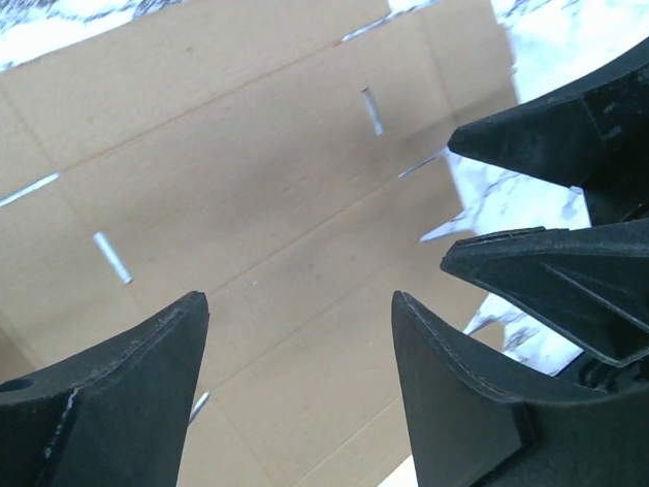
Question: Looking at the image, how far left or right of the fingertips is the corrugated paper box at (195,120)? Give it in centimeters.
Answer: 5.7 cm left.

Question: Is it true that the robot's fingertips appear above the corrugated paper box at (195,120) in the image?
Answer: No.

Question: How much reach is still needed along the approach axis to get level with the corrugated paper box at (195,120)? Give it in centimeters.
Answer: About 12.1 cm.

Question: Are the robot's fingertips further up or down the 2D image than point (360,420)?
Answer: Up.

